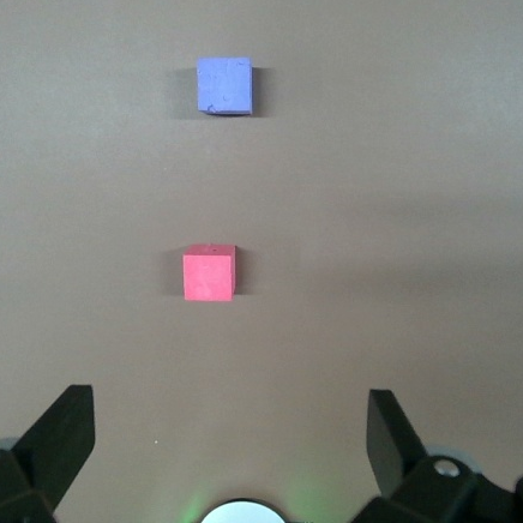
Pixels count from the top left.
### Does the red cube at pixel (210, 274) stretch wider than 10 cm? True or false?
false

### How wide is the purple cube at pixel (224, 84), for grasping purposes, in centimetres? Leave out the unit.
6.4

